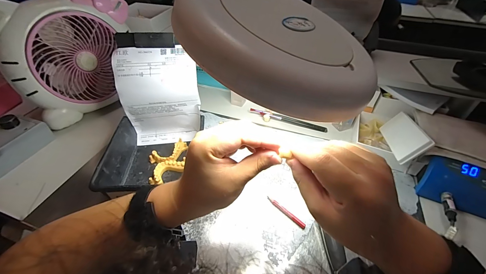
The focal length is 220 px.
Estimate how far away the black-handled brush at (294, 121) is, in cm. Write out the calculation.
Opposite edges: (269, 114), (327, 131)
Physical size parallel to the image plane ≈ 14.5 cm
Apparent size = √((327 − 269)² + (131 − 114)²) = 60 px
Distance from the camera = focal length × physical size / apparent size = 220 × 14.5 / 60 = 53.2 cm
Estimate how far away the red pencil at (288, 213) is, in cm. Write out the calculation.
Opposite edges: (267, 196), (305, 227)
Physical size parallel to the image plane ≈ 8.3 cm
Apparent size = √((305 − 267)² + (227 − 196)²) = 49 px
Distance from the camera = focal length × physical size / apparent size = 220 × 8.3 / 49 = 37.3 cm
